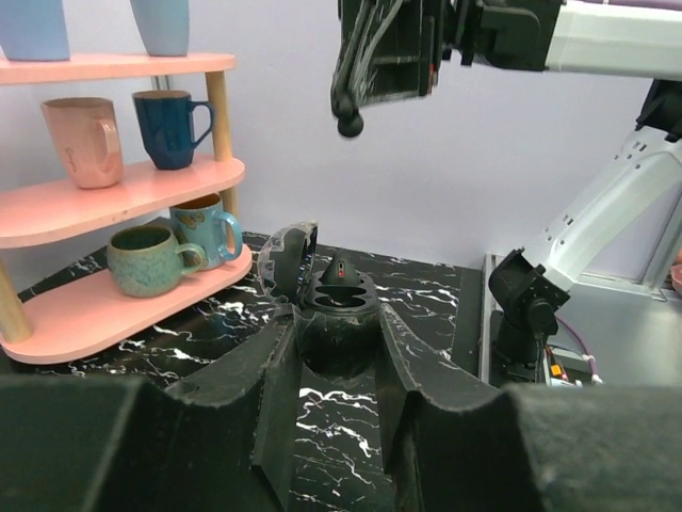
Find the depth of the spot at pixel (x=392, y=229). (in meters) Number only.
0.882
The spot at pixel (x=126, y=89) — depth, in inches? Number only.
32.1
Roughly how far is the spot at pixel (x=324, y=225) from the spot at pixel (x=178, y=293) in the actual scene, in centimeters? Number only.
37.2
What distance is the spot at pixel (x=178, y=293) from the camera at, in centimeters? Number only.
65.5
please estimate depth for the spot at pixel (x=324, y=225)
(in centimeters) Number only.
92.5
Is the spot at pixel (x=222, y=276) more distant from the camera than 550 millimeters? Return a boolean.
true
